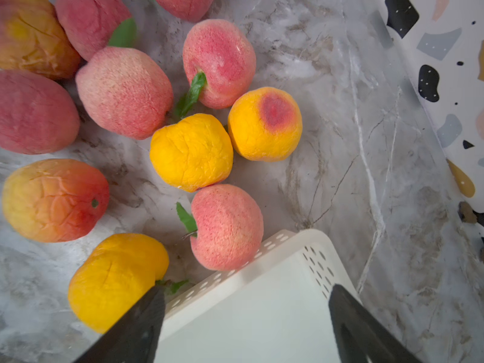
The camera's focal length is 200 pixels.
How far apart are the fingertips and the pink peach? Round it. -> 7 cm
